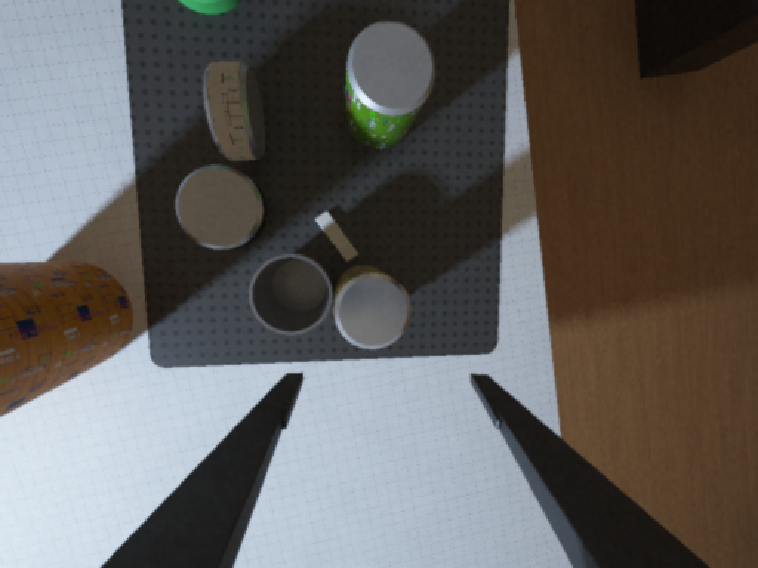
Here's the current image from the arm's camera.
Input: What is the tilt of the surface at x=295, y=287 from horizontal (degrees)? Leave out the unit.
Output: 0
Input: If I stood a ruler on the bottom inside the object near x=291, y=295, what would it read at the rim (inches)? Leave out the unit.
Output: 3.1
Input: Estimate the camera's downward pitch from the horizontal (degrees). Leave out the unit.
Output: 81
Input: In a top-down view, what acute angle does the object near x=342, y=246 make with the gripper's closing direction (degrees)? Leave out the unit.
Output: 53
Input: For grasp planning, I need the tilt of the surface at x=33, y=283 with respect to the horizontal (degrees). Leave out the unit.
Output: 89
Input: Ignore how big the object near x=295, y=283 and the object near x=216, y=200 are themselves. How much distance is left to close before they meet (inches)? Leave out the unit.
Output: 1.3
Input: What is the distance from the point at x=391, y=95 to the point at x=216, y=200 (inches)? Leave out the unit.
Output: 7.8
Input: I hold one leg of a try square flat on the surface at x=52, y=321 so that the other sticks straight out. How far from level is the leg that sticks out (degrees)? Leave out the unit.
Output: 1
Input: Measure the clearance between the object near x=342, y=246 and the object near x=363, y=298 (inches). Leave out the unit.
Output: 0.3
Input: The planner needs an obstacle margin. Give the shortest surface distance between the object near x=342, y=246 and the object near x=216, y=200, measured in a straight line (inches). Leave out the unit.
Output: 2.1
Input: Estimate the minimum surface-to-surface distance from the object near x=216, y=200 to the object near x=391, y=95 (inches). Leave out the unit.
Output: 4.6
